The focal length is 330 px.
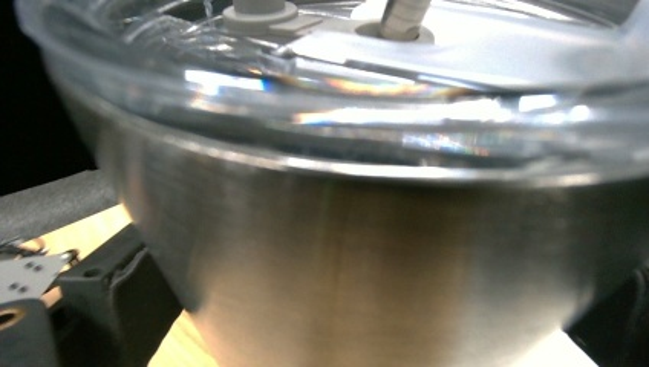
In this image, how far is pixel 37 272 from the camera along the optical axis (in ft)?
0.998

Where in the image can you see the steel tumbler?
(368, 253)

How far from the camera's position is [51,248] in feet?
1.478
